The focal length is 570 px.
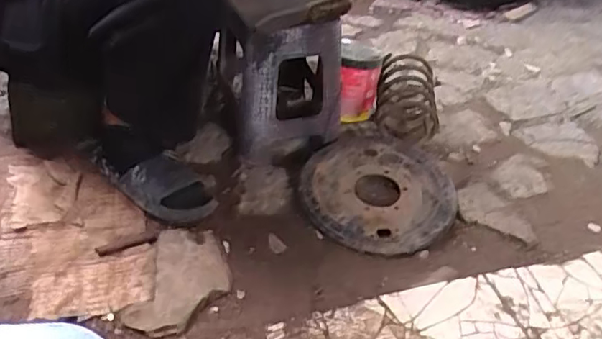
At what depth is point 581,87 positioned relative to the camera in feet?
5.043

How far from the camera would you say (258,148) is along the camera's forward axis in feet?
3.971

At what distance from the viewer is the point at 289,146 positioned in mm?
1240

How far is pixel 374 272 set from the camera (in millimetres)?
992

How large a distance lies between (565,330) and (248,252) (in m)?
0.534

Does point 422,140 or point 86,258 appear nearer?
point 86,258

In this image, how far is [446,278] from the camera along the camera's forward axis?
0.999 m

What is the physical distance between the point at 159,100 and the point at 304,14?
30.4cm

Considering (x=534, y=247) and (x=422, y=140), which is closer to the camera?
(x=534, y=247)

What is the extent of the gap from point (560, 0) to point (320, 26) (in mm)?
1402

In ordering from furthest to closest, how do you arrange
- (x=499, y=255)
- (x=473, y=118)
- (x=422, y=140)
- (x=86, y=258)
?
(x=473, y=118)
(x=422, y=140)
(x=499, y=255)
(x=86, y=258)

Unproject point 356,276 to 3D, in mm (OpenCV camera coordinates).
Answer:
(94, 182, 984)

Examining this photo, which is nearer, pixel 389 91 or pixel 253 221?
pixel 253 221

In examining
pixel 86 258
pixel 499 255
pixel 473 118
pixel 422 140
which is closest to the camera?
pixel 86 258

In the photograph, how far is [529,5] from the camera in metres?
1.950

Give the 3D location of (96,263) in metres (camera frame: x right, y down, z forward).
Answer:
(-0.334, 0.152, 0.934)

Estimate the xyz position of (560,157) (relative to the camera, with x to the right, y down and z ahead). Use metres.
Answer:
(0.590, -0.028, 1.315)

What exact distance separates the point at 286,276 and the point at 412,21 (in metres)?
1.084

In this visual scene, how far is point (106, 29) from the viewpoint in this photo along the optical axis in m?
0.797

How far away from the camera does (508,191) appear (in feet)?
3.809

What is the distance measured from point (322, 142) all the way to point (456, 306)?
0.439 m

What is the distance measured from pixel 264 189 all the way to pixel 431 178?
13.61 inches

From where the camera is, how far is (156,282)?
0.930 meters
